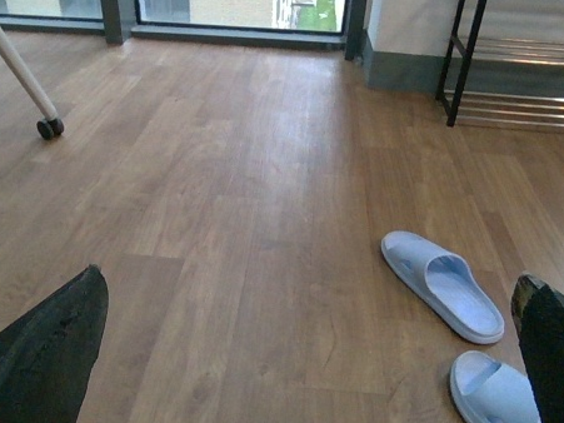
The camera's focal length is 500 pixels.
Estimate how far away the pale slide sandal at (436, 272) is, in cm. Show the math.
Real size ~ 23.3 cm
Edges: (395, 231), (500, 337)
Size in pixels = sqrt((500 - 395)**2 + (337 - 231)**2) = 149 px
Depth = focal length * real size / size in pixels = 500 * 23.3 / 149 = 78.2 cm
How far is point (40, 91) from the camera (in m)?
1.14
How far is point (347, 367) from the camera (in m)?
0.67
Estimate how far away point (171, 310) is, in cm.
74.5
